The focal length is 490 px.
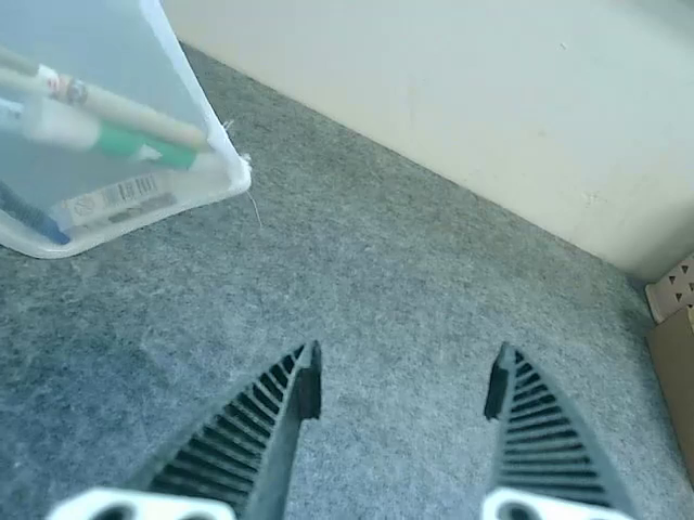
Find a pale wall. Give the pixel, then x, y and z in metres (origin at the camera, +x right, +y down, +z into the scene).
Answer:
(457,98), at (0.094, -0.159, 0.476)

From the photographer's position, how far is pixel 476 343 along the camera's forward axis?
35.6 centimetres

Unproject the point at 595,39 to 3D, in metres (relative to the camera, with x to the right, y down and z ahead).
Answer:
(0.204, -0.192, 0.425)

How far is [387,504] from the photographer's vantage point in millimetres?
249

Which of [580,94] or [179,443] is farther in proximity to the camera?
[580,94]

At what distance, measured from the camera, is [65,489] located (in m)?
0.20

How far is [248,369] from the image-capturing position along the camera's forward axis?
0.872 ft

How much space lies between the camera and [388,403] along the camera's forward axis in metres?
0.29

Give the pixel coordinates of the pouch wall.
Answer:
[98,142]

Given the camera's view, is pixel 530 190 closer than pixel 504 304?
No

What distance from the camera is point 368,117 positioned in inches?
19.74

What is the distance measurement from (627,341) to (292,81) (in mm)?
406

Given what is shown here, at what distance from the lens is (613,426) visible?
365 millimetres

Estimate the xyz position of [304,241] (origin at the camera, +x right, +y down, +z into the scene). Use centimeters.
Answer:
(-4.1, -1.4, 35.2)

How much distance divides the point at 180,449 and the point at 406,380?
9.13 inches

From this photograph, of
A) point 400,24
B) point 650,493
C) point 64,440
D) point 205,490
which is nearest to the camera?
point 205,490

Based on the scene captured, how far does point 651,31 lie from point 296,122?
31.5cm

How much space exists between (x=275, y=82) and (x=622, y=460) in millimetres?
443

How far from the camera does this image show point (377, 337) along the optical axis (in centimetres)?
32.0
